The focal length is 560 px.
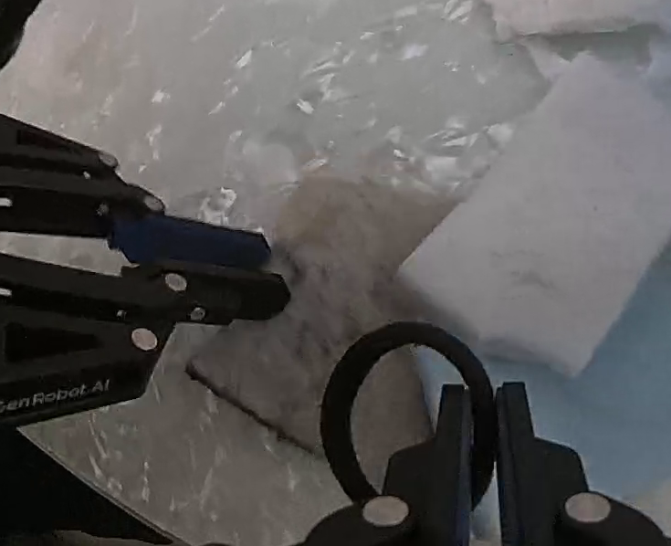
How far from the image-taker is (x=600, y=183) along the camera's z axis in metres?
0.171

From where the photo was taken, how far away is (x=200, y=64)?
0.268 meters

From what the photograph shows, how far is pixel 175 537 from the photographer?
8.32 inches

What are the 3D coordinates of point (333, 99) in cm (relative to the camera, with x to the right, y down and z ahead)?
(-0.3, -7.3, 23.0)

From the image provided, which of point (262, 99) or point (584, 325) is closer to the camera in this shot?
point (584, 325)

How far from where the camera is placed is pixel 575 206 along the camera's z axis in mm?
173

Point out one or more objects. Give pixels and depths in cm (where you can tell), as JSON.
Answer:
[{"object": "black hair-tie ring", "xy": [383, 410]}, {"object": "light blue sheet", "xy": [621, 410], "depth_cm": 15.8}]

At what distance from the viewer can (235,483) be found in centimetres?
20.5

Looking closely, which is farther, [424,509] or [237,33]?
[237,33]

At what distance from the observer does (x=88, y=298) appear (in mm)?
166

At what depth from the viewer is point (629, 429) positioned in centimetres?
15.5

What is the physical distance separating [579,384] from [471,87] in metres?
0.120

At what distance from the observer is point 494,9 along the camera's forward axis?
0.199 meters

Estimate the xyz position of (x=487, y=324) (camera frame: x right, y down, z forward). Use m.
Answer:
(0.048, 0.017, 0.175)

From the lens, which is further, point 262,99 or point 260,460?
point 262,99

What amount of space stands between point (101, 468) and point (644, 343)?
0.232 metres

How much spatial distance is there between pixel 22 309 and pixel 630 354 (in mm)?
191

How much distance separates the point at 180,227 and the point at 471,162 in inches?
4.41
